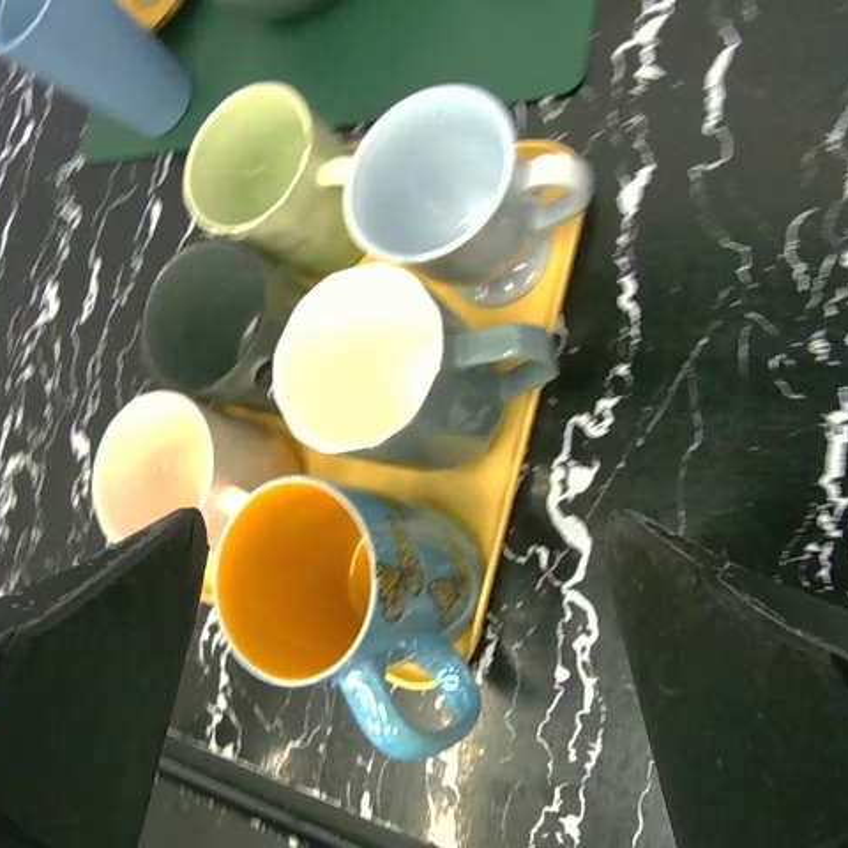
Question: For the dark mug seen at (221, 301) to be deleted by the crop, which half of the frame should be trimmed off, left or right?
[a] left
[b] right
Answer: [a] left

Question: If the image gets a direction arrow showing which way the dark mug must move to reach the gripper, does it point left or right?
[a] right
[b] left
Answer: [a] right

